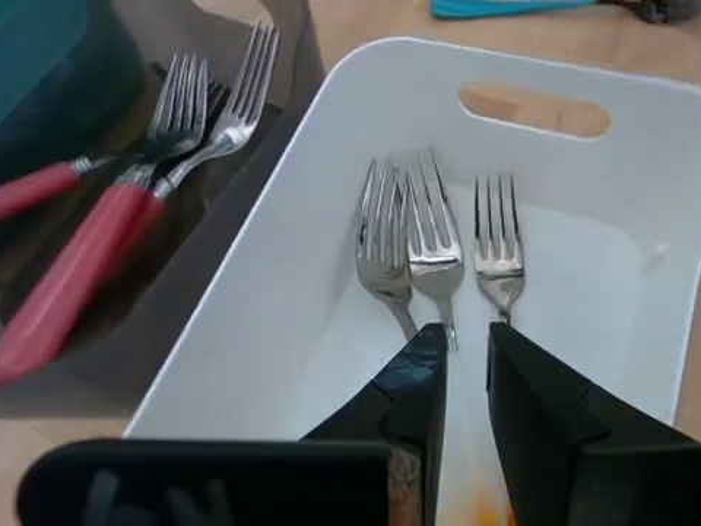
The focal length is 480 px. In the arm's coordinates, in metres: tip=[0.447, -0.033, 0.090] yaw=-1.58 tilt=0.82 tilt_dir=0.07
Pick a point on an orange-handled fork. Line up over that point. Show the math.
Orange-handled fork: pixel (28, 344)
Where the gripper would land: (462, 416)
Error right in the picture ~ -0.158 m
Error up in the picture ~ 0.021 m
Picture right, in the arm's axes = (cos(yaw), sin(yaw)) = (cos(-1.58), sin(-1.58)) = (-0.009, -1.000)
Picture up, in the arm's axes = (-sin(yaw), cos(yaw)) = (1.000, -0.009)
Move = error right * picture right + error up * picture up = -0.158 * (-0.009, -1.000) + 0.021 * (1.000, -0.009) = (0.022, 0.158) m
New position = tip + move = (0.447, -0.033) + (0.022, 0.158) = (0.469, 0.125) m
Length of the move = sqrt(0.022**2 + 0.158**2) = 0.160 m
Lined up before the move (within 0.02 m)? 0.160 >= 0.02, so no
